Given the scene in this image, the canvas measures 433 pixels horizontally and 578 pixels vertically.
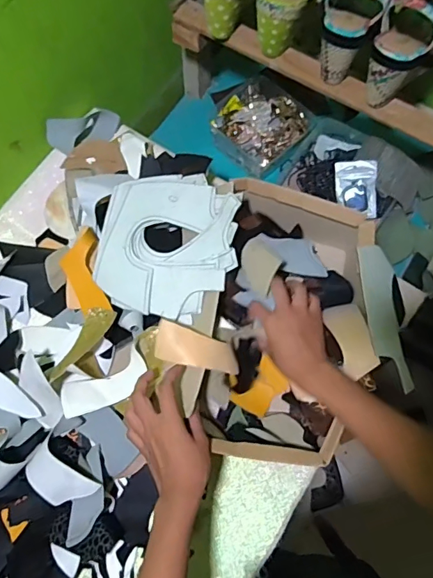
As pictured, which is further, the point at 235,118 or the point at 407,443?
the point at 235,118

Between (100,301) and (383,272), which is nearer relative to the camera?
(383,272)

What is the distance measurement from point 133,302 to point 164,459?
217 millimetres

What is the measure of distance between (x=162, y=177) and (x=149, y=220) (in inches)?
2.70

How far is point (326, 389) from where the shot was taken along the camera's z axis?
20.07 inches

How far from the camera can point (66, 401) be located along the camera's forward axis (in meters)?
0.580

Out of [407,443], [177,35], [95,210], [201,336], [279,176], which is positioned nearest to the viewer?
[407,443]

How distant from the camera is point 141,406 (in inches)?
20.28

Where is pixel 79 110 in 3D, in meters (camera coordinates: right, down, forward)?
(-0.230, -0.296, 0.784)

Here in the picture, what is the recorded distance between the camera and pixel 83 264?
0.661 m

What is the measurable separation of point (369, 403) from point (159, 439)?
0.226 metres

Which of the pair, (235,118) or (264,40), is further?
(235,118)

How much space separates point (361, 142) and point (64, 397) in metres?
0.690

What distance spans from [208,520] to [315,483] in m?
0.813

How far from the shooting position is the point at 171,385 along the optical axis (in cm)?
51.1

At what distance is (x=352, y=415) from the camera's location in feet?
1.570

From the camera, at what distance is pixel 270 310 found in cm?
59.2

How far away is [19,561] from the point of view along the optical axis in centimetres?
55.5

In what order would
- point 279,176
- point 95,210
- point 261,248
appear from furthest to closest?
point 279,176 > point 95,210 > point 261,248

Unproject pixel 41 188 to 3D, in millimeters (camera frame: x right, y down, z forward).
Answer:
(-280, -158, 743)

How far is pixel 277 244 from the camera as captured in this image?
24.63 inches

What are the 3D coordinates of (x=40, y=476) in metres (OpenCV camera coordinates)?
(-0.212, 0.227, 0.544)

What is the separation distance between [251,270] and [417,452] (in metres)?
0.291
